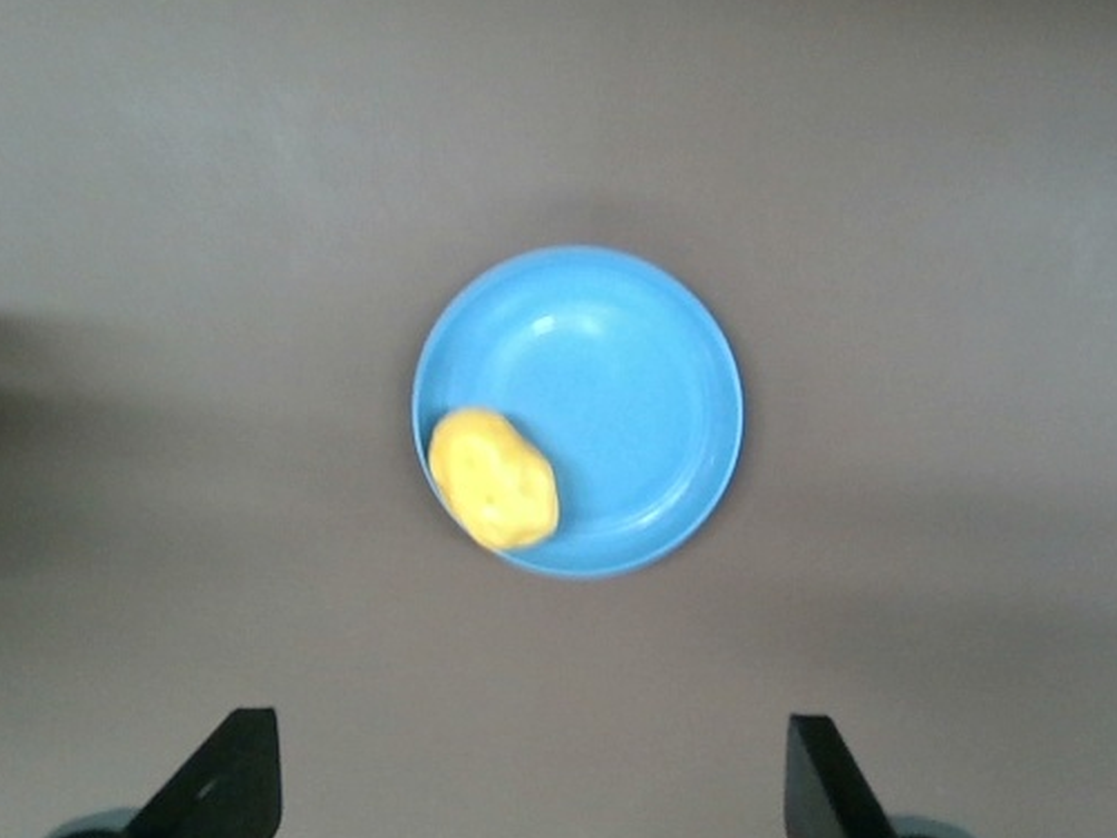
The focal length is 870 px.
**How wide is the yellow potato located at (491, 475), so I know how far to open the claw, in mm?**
Approx. 61 millimetres

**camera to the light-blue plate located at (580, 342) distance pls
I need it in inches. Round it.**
Approx. 21 inches

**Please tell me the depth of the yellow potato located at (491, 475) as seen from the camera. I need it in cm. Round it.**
Approx. 49 centimetres

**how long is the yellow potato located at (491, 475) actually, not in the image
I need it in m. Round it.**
Approx. 0.09 metres

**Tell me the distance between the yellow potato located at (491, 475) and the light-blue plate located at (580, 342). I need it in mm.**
Approx. 100 millimetres

